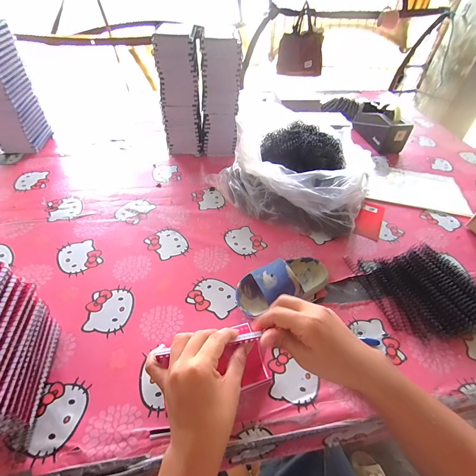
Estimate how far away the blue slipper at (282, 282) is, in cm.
48.0
